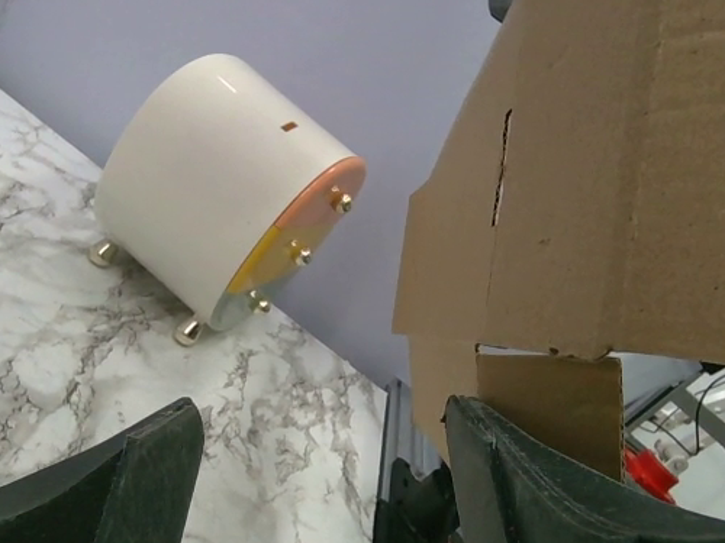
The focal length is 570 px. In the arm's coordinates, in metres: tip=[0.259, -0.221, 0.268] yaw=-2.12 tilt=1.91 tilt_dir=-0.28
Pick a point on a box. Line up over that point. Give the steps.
Box: at (611, 203)
Going straight down, the gripper lands at: (322, 408)
Error right in the picture ≈ 0.016 m
Error up in the picture ≈ -0.005 m, ignoring height (the point only appears above the landing spot because of the viewpoint)
Picture right, in the arm's axes = (cos(yaw), sin(yaw)) = (cos(-2.12), sin(-2.12)) = (-0.522, -0.853)
Picture up, in the arm's axes = (-sin(yaw), cos(yaw)) = (0.853, -0.522)
Move = error right × picture right + error up × picture up = 0.016 × (-0.522, -0.853) + (-0.005) × (0.853, -0.522) = (-0.013, -0.011) m
Target = tip + move = (0.259, -0.221) + (-0.013, -0.011) = (0.246, -0.232) m
Distance to move = √((-0.013)² + (-0.011)²) = 0.017 m
Lined up to begin with (within 0.02 m)? 0.017 < 0.02, so yes
